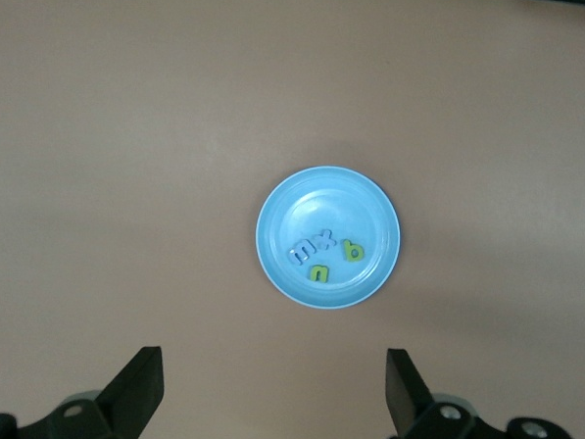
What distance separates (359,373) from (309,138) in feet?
1.16

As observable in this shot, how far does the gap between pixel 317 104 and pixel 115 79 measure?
310mm

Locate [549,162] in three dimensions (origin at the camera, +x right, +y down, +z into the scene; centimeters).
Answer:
(34.9, -7.8, 50.8)

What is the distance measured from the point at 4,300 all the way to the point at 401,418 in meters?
0.72

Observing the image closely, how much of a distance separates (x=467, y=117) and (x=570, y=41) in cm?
15.9

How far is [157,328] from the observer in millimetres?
594

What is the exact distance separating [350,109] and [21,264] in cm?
57.5

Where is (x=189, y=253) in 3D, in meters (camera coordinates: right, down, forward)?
(-0.156, 0.052, 0.580)

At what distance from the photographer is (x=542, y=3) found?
498mm

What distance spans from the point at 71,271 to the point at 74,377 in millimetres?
176

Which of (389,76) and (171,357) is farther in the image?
(171,357)

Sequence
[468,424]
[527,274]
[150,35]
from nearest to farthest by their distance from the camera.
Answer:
[468,424], [527,274], [150,35]

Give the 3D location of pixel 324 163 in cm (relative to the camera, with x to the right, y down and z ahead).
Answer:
(4.6, -8.1, 54.6)

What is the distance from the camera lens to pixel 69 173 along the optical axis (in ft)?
1.96

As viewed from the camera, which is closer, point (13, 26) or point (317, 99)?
point (317, 99)

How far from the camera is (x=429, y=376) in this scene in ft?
1.79

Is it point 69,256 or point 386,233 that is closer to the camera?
point 386,233

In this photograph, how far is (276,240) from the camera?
0.55 metres

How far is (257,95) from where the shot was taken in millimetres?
552

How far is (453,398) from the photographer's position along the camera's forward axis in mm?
543

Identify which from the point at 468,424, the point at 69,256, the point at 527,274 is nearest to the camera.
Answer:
the point at 468,424

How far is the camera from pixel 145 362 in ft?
0.44

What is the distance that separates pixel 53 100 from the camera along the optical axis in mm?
592
